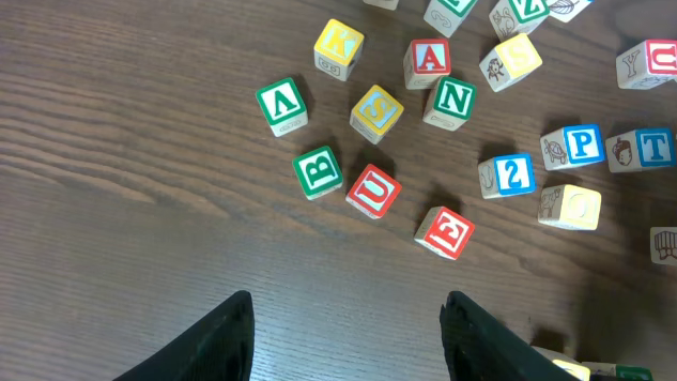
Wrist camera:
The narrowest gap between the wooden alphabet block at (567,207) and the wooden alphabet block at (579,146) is 1.4 centimeters.
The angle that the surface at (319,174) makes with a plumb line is 88 degrees.
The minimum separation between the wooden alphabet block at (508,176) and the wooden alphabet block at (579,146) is 2.8 centimeters.
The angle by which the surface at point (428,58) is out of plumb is 89 degrees.
